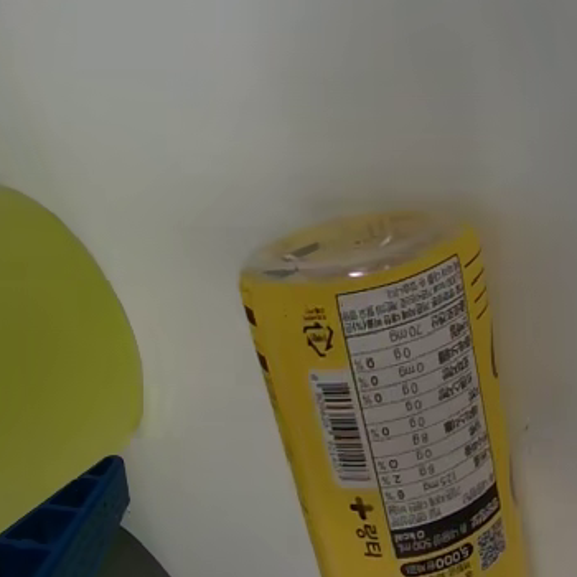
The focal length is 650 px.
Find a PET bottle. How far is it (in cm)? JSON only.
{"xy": [404, 477], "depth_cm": 15.7}
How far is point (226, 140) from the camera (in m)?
0.23
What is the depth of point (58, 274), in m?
0.28
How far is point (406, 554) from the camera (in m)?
0.17
